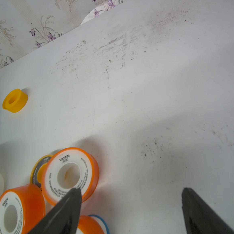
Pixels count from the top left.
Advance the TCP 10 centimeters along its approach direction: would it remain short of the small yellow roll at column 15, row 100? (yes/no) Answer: yes
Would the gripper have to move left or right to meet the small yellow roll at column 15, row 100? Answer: left
